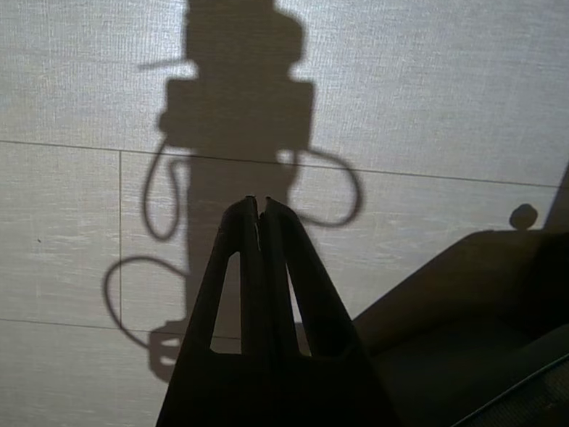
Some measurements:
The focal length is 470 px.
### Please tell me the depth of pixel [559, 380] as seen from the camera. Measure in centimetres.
30.4 cm.

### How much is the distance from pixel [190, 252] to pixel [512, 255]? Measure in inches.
12.6 in.

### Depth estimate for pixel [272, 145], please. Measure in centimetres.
43.4 cm.

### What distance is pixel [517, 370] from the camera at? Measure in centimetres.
32.7 cm.

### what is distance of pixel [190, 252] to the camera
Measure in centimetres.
46.0 cm.

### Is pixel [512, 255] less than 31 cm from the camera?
No.

